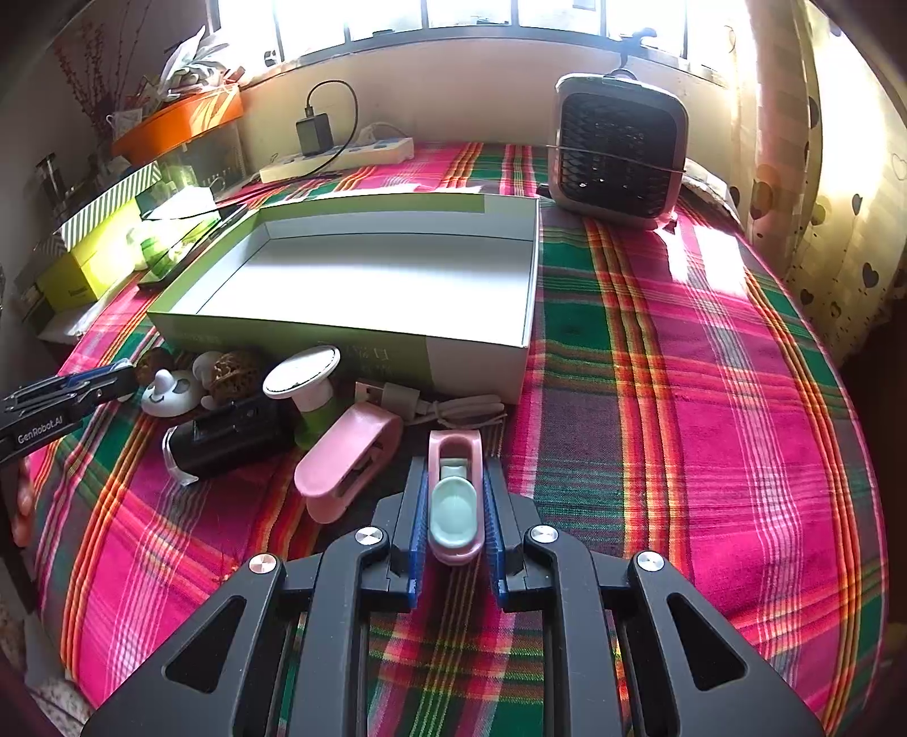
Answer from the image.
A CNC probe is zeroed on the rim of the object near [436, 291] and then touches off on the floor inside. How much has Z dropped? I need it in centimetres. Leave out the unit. 3.5
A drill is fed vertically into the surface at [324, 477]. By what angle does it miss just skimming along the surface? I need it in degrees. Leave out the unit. 84
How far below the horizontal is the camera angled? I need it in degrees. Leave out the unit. 49
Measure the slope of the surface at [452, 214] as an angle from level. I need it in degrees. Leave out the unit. 86
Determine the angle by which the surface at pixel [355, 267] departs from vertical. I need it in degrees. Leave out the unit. 88
